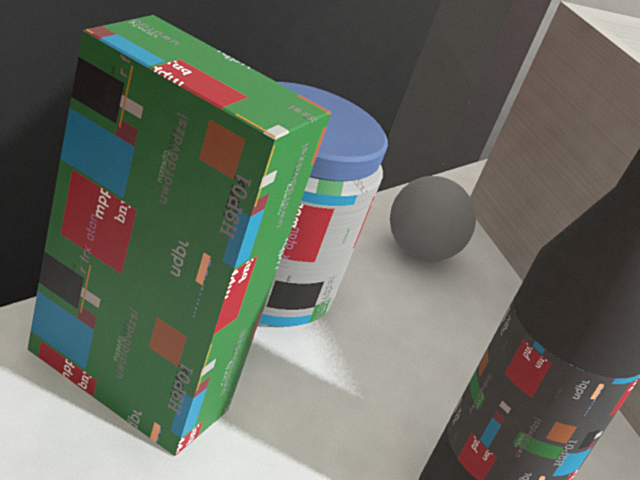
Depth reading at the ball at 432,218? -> 0.576m
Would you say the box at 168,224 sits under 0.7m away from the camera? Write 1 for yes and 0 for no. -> 1
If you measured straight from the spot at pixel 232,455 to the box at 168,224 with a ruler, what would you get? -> 0.123m
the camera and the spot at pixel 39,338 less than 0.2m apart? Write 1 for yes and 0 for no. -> 0
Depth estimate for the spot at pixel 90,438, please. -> 0.399m
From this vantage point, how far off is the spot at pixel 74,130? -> 0.366m
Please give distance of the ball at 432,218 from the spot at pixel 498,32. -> 3.998m
